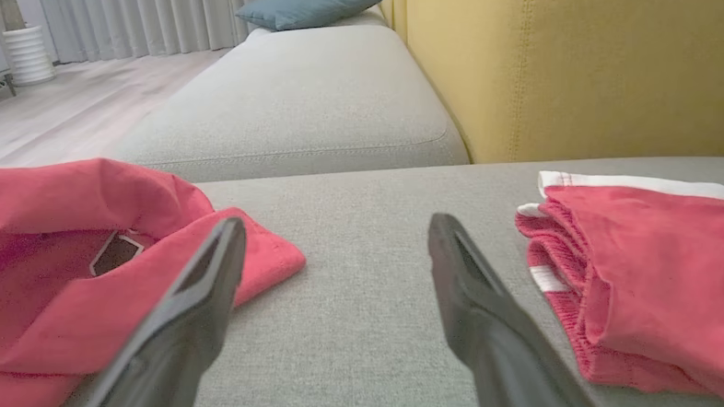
Query: Can you see the garment? True or false?
Result: True
Query: Tell me the distance from the viewpoint to the point at <522, 31>.
Result: The camera is 51.7 cm from the point at <522, 31>.
Query: What's the depth to the point at <197, 336>?
Result: 7.9 cm from the camera.
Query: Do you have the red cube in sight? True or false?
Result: False
